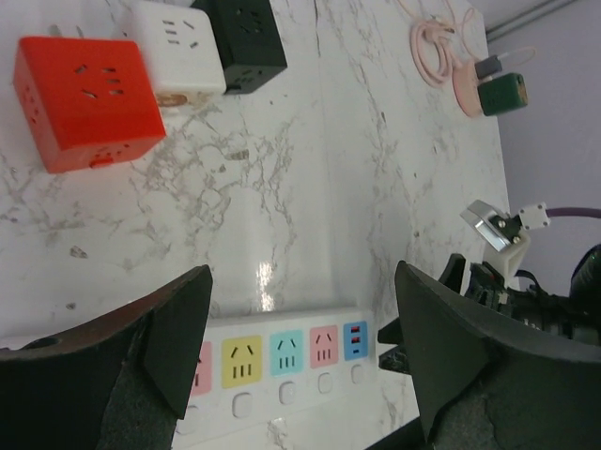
To slide the white cube at pixel (x=174, y=37) away from the centre of the photo, which side of it should you push on, right or left?
Right

Would tapping the red cube adapter from the left move it closer to the middle of the image?
Yes

If the red cube adapter got shoved toward the black plug block at pixel (x=245, y=28), would it move to the right from the camera's view?
Yes

